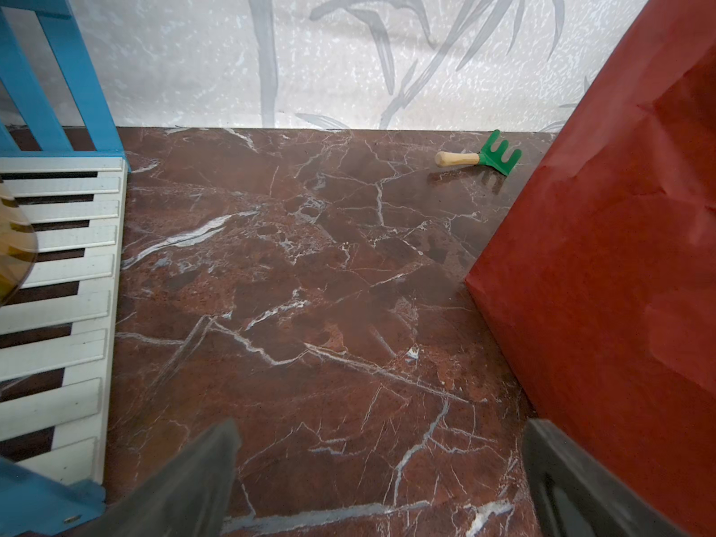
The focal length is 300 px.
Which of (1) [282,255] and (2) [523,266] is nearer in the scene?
(2) [523,266]

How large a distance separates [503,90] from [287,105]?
453mm

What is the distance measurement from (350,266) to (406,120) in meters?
0.378

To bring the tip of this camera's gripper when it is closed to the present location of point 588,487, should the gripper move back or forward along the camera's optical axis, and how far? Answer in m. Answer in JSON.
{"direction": "back", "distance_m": 0.032}

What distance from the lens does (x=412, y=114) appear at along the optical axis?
56.1 centimetres

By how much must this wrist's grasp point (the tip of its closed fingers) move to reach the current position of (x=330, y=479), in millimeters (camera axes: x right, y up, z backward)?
(-23, -75, -97)

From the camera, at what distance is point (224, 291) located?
0.861 feet

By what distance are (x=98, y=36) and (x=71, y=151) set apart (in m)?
0.135

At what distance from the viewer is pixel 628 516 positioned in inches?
2.16

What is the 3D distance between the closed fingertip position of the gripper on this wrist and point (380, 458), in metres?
0.131

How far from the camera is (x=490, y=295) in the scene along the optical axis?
0.282 metres

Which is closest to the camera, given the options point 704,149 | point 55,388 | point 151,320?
point 704,149

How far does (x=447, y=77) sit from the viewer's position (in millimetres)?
537

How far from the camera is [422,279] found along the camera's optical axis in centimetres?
31.6

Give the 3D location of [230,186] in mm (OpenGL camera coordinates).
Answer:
(-141, 85, -346)

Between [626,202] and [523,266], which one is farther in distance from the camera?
[523,266]

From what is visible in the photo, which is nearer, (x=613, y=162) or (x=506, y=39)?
(x=613, y=162)

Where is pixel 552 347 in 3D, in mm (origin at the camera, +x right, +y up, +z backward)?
(152, -58, -226)

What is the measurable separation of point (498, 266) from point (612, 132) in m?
0.127

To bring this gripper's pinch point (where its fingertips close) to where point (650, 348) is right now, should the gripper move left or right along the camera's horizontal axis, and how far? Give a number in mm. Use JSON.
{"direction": "right", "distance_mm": 164}

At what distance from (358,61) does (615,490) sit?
0.527 m

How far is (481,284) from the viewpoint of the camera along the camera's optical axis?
0.293 metres

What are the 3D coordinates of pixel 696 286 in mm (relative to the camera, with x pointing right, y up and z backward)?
(174, -9, -142)

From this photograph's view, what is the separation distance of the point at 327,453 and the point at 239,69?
0.438m

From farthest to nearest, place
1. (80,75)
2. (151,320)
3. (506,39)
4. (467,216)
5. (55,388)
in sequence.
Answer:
(506,39) > (467,216) > (80,75) > (151,320) > (55,388)

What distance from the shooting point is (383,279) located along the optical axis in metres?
0.305

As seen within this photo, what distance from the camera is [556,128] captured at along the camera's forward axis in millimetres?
764
